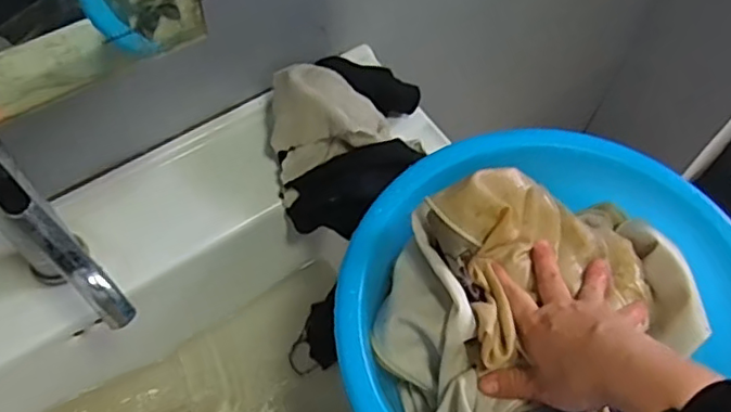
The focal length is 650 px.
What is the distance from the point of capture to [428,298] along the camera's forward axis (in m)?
0.514

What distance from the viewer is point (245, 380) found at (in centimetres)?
71.0

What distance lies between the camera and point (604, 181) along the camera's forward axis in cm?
58.8

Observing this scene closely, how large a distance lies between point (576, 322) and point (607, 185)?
0.591 ft

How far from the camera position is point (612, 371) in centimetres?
40.8

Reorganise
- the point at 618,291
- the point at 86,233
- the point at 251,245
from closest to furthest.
the point at 618,291 → the point at 86,233 → the point at 251,245

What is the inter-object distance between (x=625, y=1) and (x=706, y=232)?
2.954 feet

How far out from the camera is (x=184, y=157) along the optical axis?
0.666m

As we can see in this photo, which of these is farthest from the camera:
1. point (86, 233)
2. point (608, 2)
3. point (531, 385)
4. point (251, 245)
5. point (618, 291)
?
point (608, 2)

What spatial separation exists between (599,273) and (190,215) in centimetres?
40.0

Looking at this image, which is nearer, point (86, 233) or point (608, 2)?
point (86, 233)

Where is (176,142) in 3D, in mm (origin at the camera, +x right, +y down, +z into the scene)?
(-196, -66, 676)

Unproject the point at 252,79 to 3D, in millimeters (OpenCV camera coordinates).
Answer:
(-127, -142, 732)

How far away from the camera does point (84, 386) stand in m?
0.644

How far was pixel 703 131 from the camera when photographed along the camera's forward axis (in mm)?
1477

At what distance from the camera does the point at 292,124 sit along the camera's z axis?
652 mm

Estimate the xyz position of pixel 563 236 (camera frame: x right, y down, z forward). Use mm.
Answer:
(172, 27, 568)

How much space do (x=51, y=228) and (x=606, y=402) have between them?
16.50 inches

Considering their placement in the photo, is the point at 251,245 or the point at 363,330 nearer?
the point at 363,330

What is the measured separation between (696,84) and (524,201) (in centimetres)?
112.1

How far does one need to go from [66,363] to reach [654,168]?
0.580m

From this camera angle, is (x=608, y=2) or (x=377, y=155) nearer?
(x=377, y=155)

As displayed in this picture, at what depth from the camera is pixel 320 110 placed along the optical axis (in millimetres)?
634
